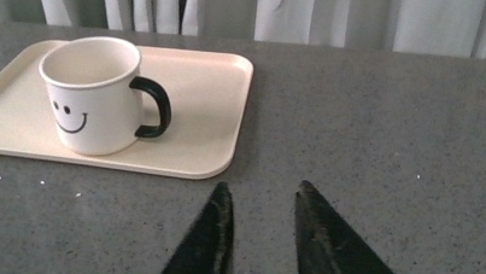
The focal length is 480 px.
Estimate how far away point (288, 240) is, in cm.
38.1
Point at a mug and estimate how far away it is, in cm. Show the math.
Position in the image: (92, 63)
Endpoints: (90, 38), (123, 148)
Span in the image = √((123 − 90)² + (148 − 38)²) = 115 px
Physical span ≈ 12.0 cm
Depth = focal length × physical span / span in the image = 480 × 12.0 / 115 = 50.1 cm
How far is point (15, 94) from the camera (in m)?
0.568
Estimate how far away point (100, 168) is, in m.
0.456
